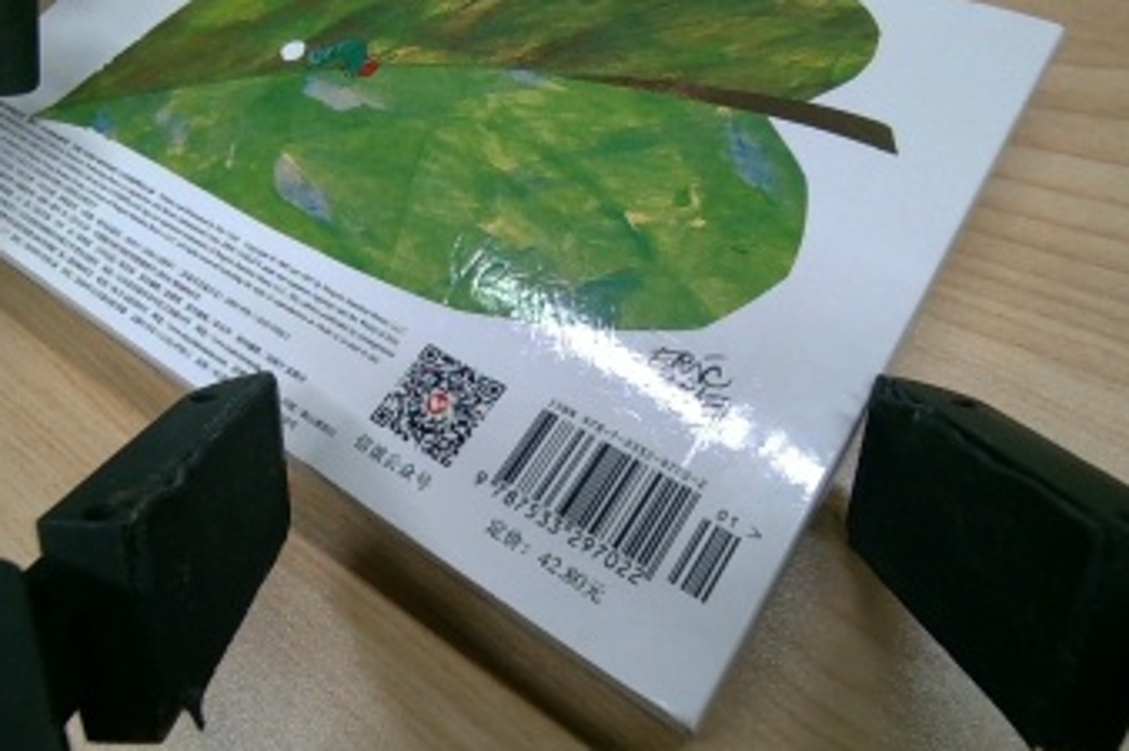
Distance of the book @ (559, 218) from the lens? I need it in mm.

105 millimetres

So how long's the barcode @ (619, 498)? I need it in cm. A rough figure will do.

2 centimetres

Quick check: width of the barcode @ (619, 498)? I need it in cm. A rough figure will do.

1 centimetre

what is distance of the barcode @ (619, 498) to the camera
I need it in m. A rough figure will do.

0.09 metres

